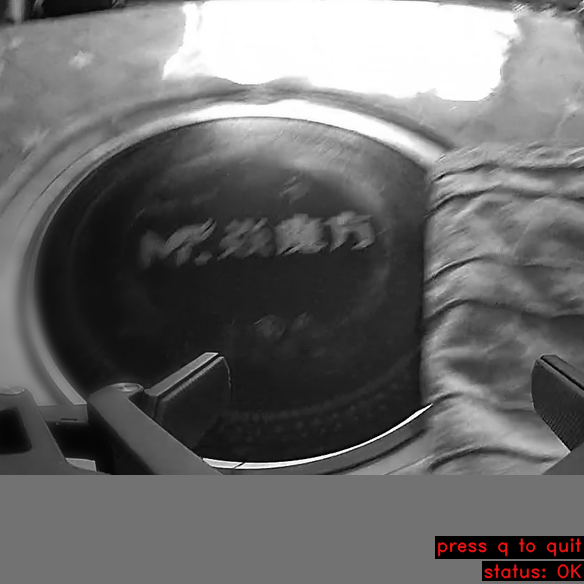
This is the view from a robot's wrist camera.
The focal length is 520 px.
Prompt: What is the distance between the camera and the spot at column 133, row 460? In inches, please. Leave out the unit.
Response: 3.1

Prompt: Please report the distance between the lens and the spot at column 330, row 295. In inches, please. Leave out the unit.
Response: 9.0

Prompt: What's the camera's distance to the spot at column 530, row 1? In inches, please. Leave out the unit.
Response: 63.8

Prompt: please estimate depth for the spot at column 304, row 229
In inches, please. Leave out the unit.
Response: 10.2

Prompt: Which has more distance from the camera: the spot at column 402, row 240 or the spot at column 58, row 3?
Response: spot at column 58, row 3

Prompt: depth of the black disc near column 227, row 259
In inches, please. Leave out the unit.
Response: 9.6

